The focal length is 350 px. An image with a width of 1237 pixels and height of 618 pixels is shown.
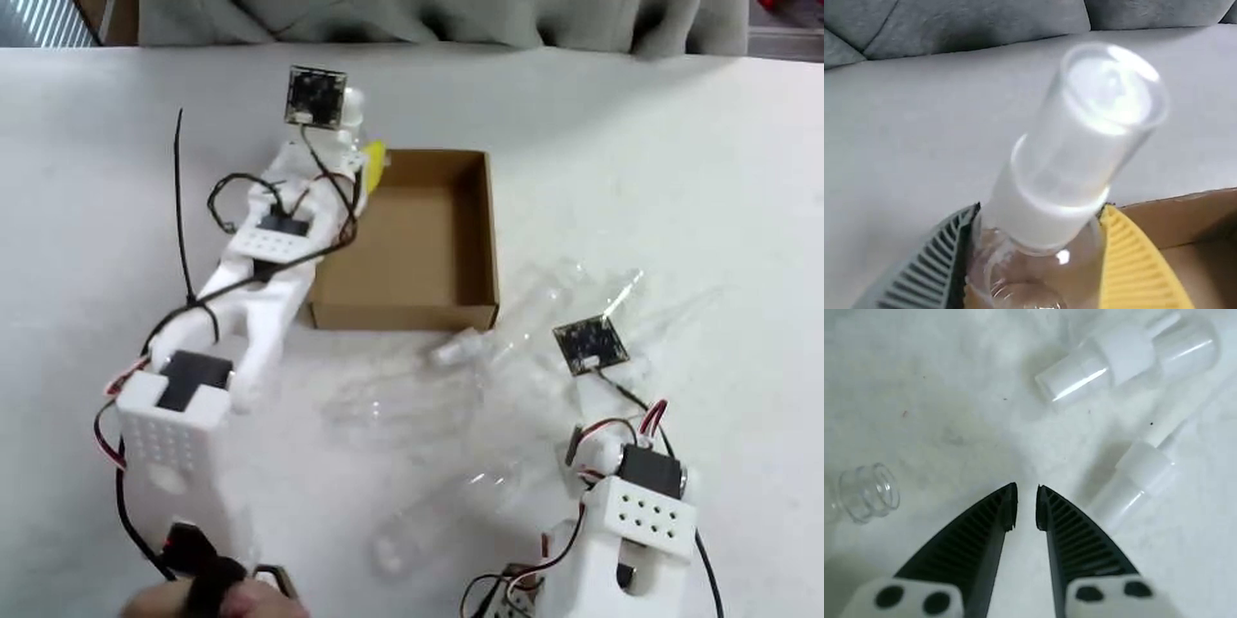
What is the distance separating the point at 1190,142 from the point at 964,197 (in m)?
0.153

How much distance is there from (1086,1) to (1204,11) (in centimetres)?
10.4

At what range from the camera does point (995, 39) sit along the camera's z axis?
28.2 cm

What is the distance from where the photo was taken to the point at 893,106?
263mm

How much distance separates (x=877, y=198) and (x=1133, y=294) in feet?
0.570

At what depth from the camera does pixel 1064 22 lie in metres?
0.282

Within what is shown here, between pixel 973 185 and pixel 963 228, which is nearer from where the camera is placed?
pixel 963 228

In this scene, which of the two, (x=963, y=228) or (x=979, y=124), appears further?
(x=979, y=124)

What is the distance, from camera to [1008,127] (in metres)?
0.249

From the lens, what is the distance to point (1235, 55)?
0.300m

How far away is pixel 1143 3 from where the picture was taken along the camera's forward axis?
277mm

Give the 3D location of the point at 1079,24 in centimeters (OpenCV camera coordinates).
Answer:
(4.0, -10.7, 29.5)

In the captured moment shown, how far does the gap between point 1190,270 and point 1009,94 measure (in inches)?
6.61

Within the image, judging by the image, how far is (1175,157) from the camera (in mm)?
232

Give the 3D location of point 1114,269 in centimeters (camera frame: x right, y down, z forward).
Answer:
(2.3, 3.2, 9.8)

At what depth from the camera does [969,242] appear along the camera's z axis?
0.111 meters

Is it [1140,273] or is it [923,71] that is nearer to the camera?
[1140,273]

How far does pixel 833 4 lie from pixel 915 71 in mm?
82

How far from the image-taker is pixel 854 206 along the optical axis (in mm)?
211

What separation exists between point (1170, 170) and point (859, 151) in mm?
206

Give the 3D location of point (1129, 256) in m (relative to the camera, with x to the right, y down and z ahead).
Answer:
(0.028, 0.029, 0.102)
